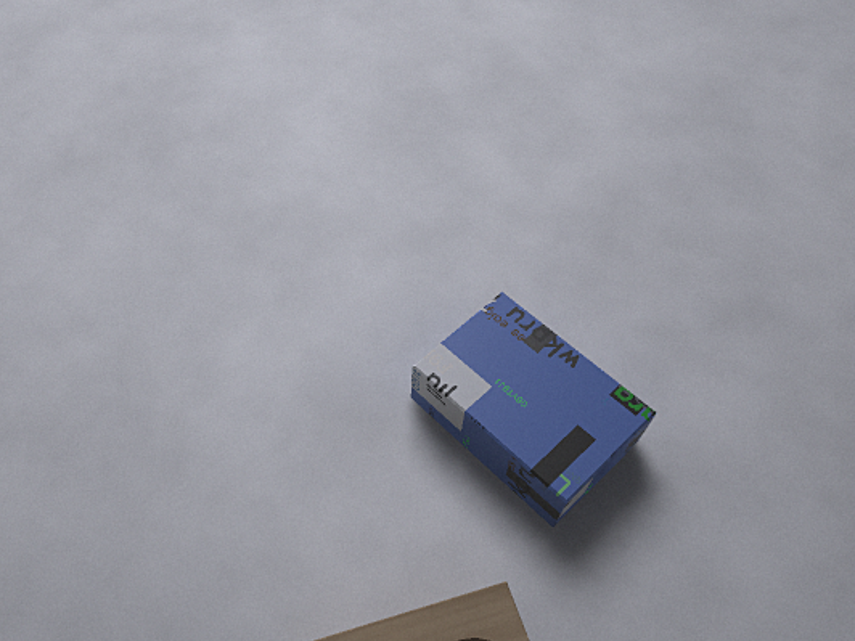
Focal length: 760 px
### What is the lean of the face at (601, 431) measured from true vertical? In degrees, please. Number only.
90

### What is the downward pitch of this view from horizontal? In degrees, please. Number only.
56

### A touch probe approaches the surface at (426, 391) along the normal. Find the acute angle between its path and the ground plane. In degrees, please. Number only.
1

